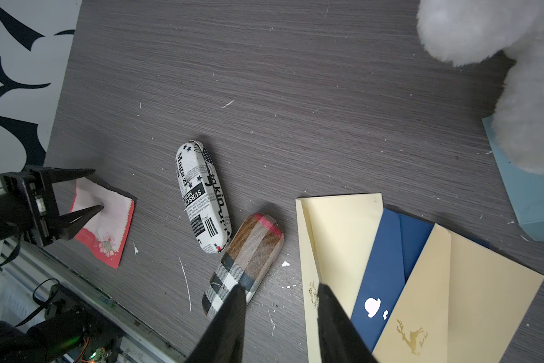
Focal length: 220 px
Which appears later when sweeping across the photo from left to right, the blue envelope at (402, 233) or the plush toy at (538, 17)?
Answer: the plush toy
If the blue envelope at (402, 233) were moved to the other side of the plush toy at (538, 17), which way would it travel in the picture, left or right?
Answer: right
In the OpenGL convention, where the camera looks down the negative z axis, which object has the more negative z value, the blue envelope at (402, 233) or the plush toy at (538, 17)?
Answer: the blue envelope
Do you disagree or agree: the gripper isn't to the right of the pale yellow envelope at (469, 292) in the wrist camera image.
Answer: agree
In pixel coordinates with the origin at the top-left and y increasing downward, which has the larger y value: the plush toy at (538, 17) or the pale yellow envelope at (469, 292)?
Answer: the pale yellow envelope
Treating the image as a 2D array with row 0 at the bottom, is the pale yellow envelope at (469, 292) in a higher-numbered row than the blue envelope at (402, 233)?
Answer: no
